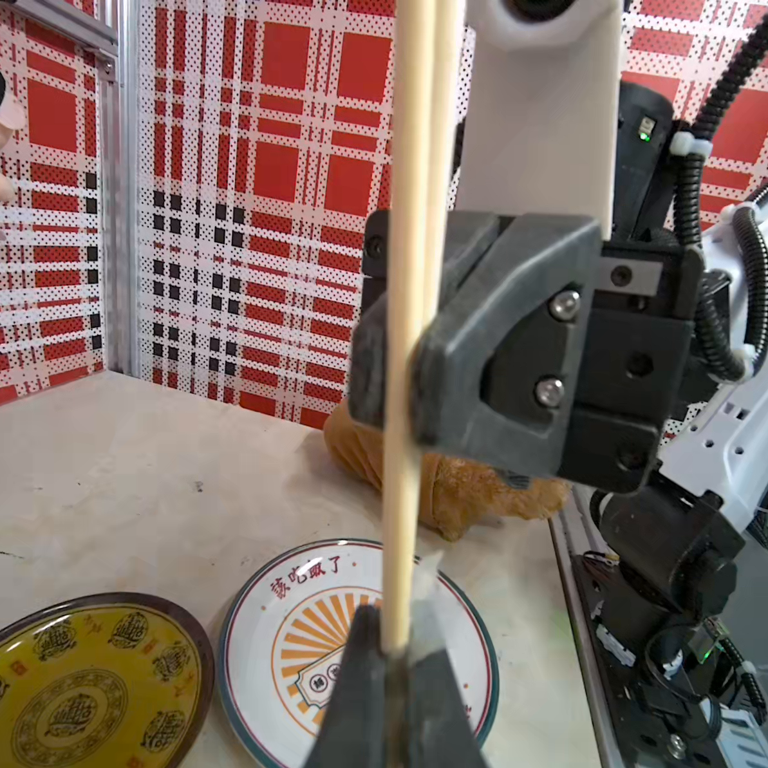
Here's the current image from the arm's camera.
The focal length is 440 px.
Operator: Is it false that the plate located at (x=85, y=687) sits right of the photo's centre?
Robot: Yes
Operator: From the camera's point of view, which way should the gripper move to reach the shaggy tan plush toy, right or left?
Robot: Right
